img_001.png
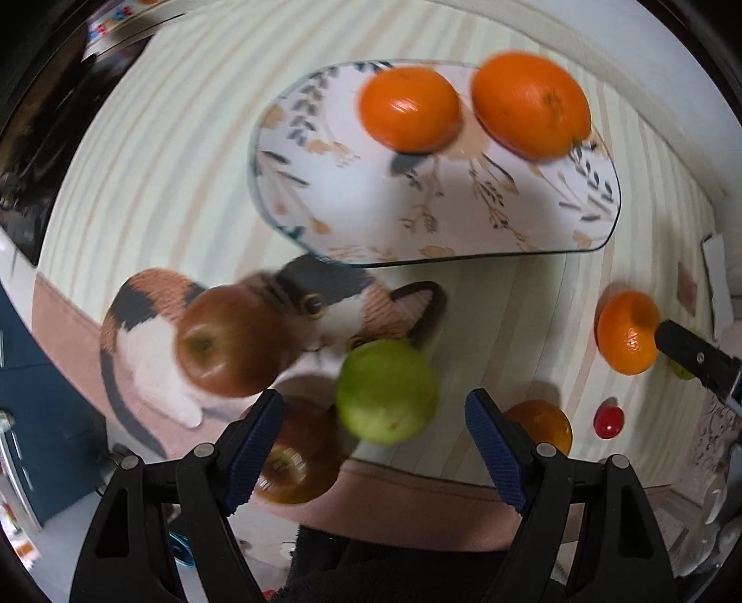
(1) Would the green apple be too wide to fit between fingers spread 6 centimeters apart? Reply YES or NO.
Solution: NO
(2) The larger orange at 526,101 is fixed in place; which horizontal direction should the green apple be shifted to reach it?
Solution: right
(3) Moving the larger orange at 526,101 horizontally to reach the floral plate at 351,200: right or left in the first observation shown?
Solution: left
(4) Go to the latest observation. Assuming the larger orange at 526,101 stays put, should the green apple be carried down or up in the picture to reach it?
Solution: up
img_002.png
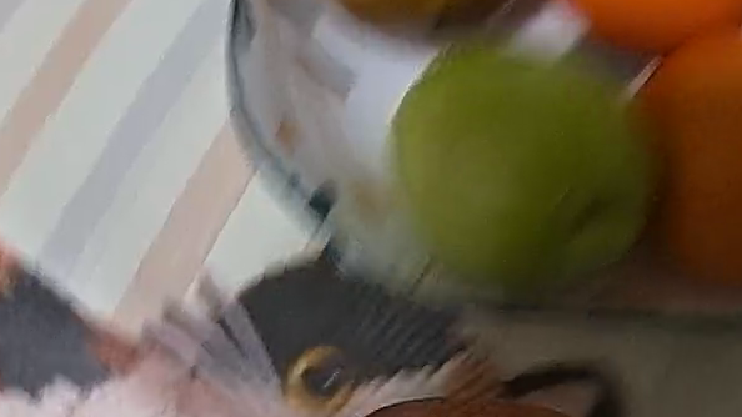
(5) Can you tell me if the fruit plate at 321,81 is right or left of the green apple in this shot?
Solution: left
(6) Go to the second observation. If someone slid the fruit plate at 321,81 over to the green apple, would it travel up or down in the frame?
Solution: down
